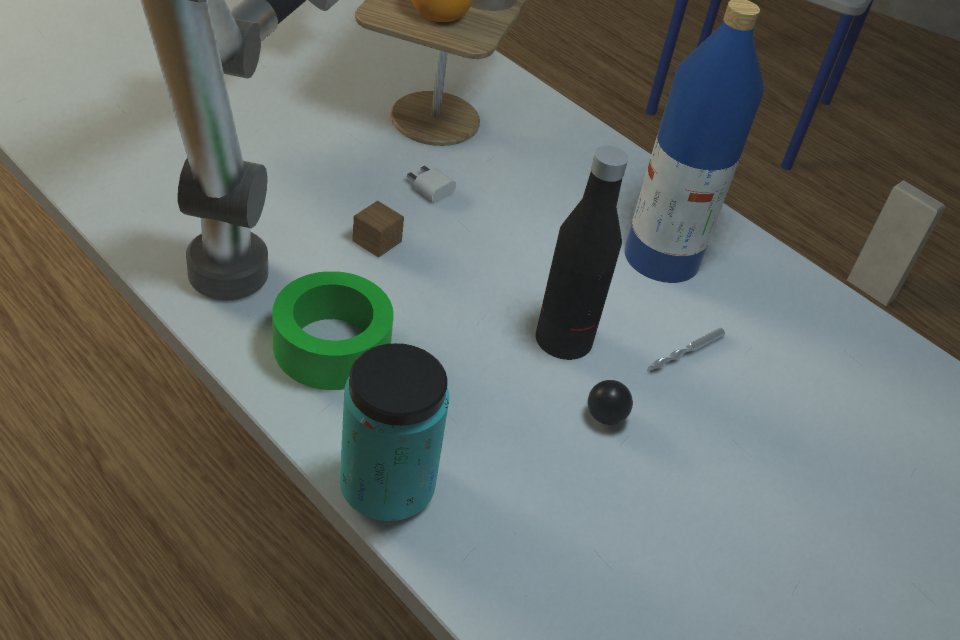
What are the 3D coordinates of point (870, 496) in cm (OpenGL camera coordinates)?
(36.6, -16.5, -98.2)

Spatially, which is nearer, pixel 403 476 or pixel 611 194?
pixel 403 476

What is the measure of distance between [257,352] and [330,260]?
6.02 inches

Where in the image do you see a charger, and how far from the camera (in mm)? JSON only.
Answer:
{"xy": [433, 184], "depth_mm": 1202}

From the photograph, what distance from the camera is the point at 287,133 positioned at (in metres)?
1.272

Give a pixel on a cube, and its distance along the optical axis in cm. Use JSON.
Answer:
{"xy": [378, 228], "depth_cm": 110.8}

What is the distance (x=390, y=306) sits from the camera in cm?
101.3

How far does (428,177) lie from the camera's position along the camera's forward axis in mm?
1210

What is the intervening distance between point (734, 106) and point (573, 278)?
0.748 ft

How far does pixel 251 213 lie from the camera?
3.272 feet

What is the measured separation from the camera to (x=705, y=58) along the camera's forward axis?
1000mm

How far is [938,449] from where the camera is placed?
1035 millimetres

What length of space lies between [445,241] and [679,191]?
263 mm

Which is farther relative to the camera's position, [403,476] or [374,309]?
[374,309]

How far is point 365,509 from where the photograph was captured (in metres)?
0.883

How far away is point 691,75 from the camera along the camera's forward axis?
39.76 inches

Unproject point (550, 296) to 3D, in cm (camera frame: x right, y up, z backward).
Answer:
(6.9, 2.3, -102.0)

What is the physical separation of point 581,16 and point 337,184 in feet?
6.854
